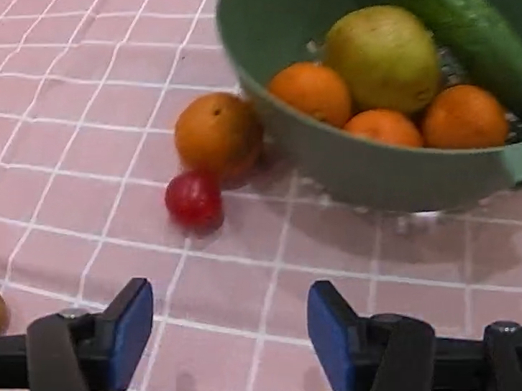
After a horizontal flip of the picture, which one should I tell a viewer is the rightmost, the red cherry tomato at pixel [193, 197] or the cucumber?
The red cherry tomato.

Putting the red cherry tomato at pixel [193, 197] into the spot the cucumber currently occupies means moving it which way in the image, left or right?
Right.

